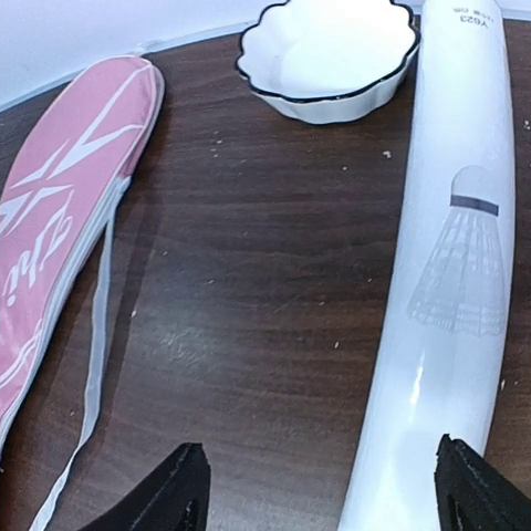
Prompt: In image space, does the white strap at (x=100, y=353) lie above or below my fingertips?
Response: In the image, the white strap at (x=100, y=353) is above the fingertips.

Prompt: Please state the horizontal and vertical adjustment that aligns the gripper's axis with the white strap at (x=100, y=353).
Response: You'd move 0.178 m left and 0.087 m down.

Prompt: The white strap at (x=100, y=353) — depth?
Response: Looks like 0.266 m.

